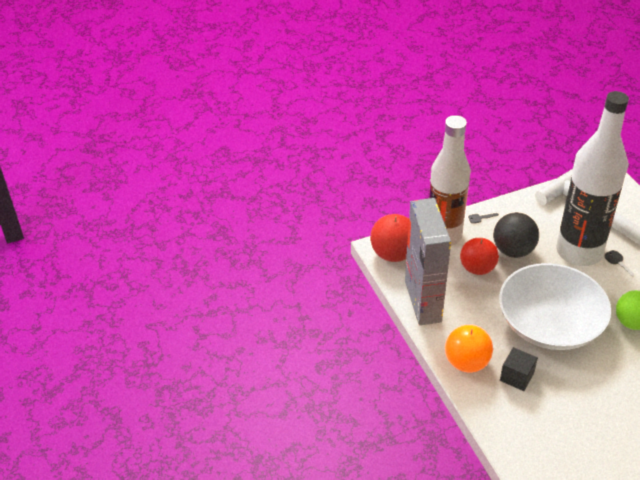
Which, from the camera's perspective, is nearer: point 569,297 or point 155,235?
point 569,297

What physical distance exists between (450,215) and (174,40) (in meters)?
1.842

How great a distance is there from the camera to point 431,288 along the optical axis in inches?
53.82

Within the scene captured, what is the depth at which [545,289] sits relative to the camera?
145.3 centimetres

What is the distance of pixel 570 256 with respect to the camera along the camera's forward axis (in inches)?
59.09

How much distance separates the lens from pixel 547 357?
4.515 ft

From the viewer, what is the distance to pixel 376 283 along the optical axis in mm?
1491

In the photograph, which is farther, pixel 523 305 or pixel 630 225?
pixel 630 225

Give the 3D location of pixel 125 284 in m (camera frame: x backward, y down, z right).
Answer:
(-2.320, 0.109, -0.478)

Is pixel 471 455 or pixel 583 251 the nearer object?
pixel 583 251

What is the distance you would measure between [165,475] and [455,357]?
2.807ft

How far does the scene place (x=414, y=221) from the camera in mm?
1356

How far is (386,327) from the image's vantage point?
220.9 centimetres

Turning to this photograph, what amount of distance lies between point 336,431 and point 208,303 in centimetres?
47.6

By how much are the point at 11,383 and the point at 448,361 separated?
1154mm

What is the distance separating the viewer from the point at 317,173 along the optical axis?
8.546 feet

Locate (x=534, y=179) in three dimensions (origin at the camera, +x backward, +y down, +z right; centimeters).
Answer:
(-257.2, -16.5, 58.4)
